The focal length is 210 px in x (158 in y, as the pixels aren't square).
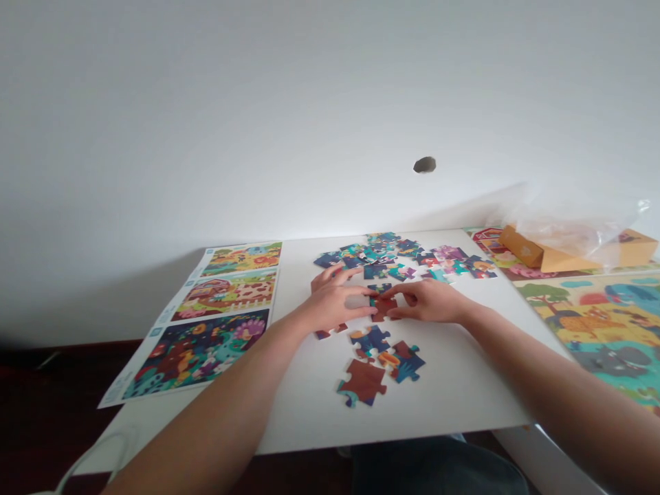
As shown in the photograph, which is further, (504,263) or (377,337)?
(504,263)

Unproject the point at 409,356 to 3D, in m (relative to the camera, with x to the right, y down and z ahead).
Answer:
(0.105, 0.189, 0.268)

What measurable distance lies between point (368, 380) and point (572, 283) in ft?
1.317

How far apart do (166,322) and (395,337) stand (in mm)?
362

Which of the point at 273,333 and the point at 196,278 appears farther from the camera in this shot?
the point at 196,278

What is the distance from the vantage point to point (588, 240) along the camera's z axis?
281 mm

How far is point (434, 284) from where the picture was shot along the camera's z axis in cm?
28.7

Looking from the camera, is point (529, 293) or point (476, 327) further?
point (529, 293)

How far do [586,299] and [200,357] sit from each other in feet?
1.942

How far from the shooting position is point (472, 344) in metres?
0.257

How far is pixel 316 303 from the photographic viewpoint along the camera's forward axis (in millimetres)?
314

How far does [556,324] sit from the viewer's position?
0.250 m

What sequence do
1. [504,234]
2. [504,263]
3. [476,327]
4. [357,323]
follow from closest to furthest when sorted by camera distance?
[476,327] < [357,323] < [504,263] < [504,234]

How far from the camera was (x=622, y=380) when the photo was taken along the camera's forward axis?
0.597ft

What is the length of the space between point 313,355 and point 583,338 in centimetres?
37.0

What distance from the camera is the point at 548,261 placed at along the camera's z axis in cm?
31.1

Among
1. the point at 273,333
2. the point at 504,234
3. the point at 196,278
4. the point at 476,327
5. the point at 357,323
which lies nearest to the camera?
the point at 476,327

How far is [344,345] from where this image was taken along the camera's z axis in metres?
0.304

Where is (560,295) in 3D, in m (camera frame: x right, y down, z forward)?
(0.381, 0.107, 0.283)

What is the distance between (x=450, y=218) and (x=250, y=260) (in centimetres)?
51.7

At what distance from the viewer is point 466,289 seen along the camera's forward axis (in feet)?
1.103

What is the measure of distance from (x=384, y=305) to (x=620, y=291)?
40.1 cm

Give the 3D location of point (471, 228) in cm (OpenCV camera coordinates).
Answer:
(36.4, -6.5, 48.6)
